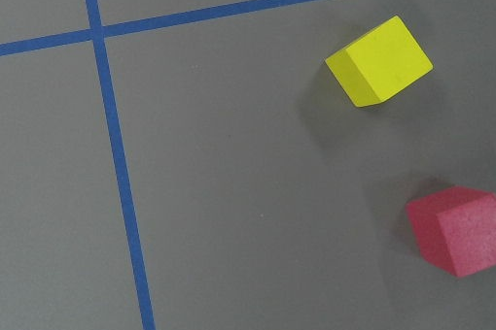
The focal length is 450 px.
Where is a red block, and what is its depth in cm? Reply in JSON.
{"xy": [453, 220], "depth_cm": 34.0}
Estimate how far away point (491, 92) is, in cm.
39.6
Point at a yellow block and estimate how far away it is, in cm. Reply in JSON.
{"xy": [384, 60], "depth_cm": 34.3}
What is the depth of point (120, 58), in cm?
38.9
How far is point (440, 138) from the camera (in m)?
0.393
